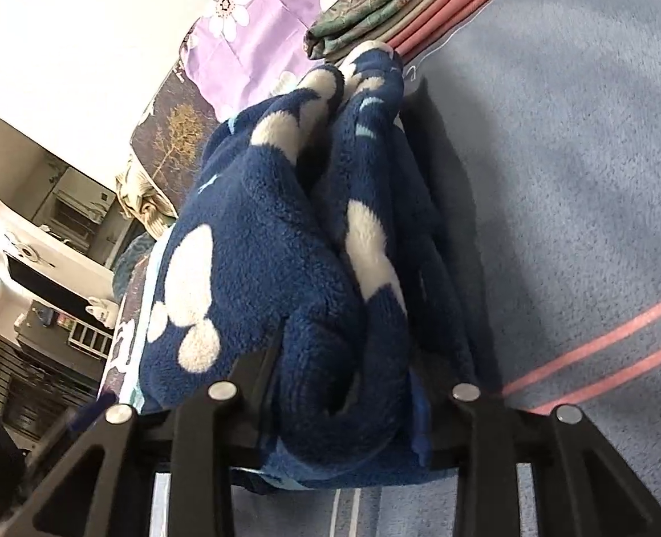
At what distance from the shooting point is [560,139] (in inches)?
4.95

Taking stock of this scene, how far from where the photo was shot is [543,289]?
0.116 m

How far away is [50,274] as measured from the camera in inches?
106.84

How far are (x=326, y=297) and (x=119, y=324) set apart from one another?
1176 millimetres

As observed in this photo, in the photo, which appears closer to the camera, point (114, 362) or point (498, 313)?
point (498, 313)

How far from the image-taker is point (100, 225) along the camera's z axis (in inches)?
135.73

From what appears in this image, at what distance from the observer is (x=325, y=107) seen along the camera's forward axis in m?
0.161

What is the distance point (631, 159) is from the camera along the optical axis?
92mm

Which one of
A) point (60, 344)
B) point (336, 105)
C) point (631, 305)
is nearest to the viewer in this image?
point (631, 305)

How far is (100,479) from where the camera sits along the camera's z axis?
5.0 centimetres

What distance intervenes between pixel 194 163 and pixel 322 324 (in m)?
1.342

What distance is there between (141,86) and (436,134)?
150.2 centimetres

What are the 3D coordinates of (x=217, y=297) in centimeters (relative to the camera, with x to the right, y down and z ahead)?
(-4.2, 1.1, 12.5)

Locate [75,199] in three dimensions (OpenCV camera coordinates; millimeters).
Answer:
(-2967, -717, 3211)

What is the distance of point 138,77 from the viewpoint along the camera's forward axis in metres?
1.167

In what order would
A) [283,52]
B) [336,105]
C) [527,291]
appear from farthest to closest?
[283,52] > [336,105] > [527,291]

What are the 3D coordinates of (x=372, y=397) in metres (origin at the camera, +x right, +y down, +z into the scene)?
(0.012, 0.037, 0.094)

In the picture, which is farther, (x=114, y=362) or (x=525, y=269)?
(x=114, y=362)

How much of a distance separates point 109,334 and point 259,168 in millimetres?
4574

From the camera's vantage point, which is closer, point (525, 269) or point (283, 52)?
point (525, 269)

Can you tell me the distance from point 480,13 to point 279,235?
0.268 m

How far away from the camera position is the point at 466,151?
0.180m

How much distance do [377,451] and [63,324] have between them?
189.29 inches
